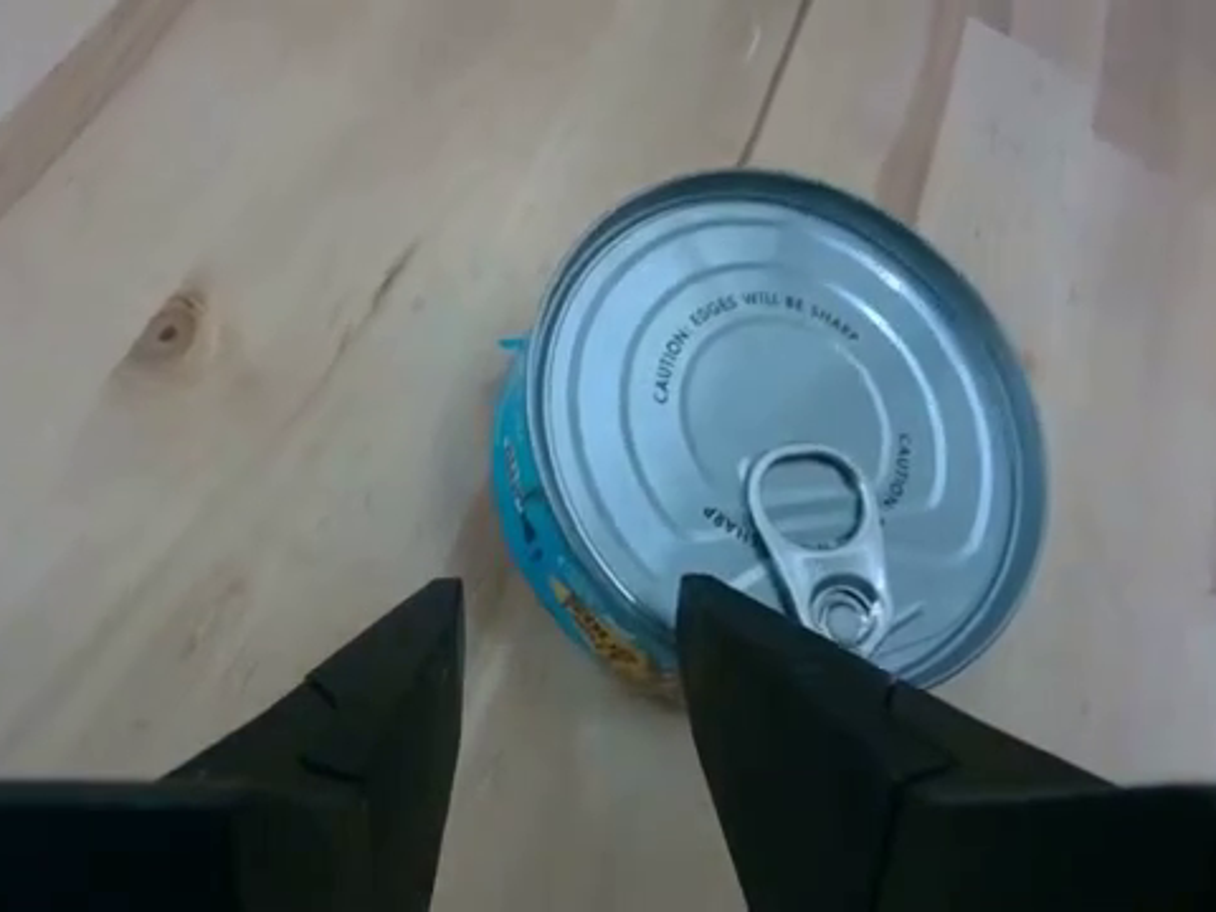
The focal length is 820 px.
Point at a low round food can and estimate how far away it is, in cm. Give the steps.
Location: (761, 330)
Opposite edges: (494, 431), (1036, 426)
Apparent size = sqrt((1036 - 494)^2 + (431 - 426)^2) = 542 px
Actual size ≈ 8.5 cm
Distance from the camera = focal length * actual size / apparent size = 820 * 8.5 / 542 = 12.9 cm
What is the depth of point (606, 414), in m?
0.12
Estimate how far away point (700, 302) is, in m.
0.12
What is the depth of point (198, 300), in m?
0.14
